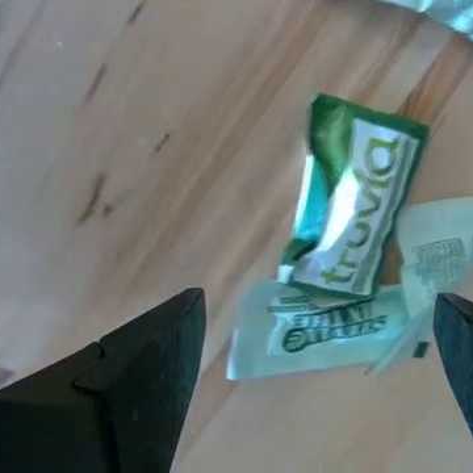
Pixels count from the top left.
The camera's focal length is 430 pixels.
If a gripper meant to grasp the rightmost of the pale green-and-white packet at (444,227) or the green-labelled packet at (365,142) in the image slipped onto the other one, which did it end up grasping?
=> The green-labelled packet
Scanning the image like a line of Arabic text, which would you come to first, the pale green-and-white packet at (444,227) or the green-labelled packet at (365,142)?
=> The pale green-and-white packet
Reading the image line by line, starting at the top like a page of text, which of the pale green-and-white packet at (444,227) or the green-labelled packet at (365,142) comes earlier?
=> The green-labelled packet
